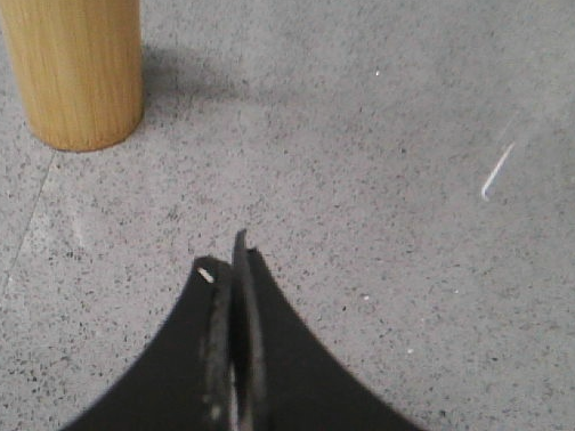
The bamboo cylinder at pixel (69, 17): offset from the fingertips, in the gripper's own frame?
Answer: Left by 83 mm, up by 30 mm and forward by 200 mm.
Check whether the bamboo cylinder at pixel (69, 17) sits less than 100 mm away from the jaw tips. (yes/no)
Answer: No.
